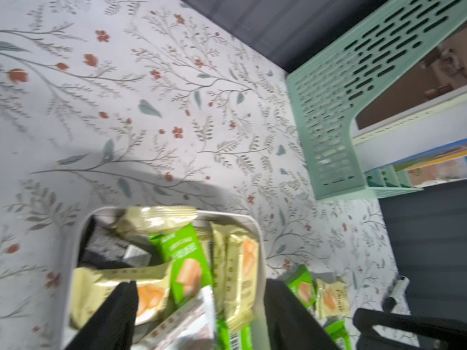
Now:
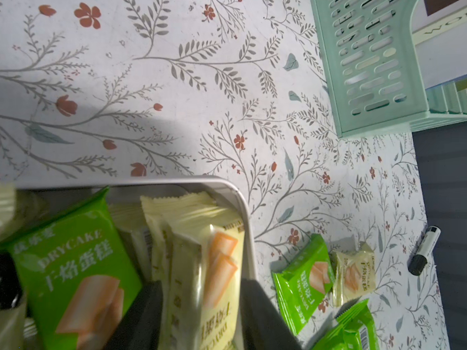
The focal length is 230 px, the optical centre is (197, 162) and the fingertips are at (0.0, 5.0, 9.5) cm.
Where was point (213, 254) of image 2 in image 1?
[246, 250]
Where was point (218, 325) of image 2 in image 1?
[248, 288]
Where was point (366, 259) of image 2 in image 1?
[340, 288]
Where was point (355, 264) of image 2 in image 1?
[331, 290]
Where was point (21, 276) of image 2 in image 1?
[164, 252]
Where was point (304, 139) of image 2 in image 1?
[291, 199]
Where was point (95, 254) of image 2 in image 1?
[189, 248]
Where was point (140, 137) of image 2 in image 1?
[199, 194]
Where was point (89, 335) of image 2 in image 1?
[188, 286]
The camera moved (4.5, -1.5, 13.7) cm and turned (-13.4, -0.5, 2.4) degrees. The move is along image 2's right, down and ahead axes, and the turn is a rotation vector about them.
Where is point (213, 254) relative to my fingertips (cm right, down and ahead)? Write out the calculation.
Match in image 1: (246, 250)
Lens distortion: small, but non-square pixels can throw off triangulation
Depth ≈ 10.0 cm
Right of the camera ≈ 0.7 cm
Down from the camera ≈ 3.7 cm
From the fingertips = (right, down, depth) − fingertips = (0.7, 3.7, 10.0) − (0.0, 5.0, 9.5) = (0.7, -1.3, 0.5) cm
Is that point where the fingertips would close? maybe
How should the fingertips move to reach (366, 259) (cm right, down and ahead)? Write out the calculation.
Match in image 1: (340, 288)
Lens distortion: small, but non-square pixels can throw off triangulation
Depth ≈ 26.3 cm
Right of the camera ≈ 19.4 cm
Down from the camera ≈ 10.5 cm
From the fingertips = (right, down, depth) − fingertips = (19.4, 10.5, 26.3) − (0.0, 5.0, 9.5) = (19.4, 5.5, 16.8) cm
Is that point where the fingertips would close? no
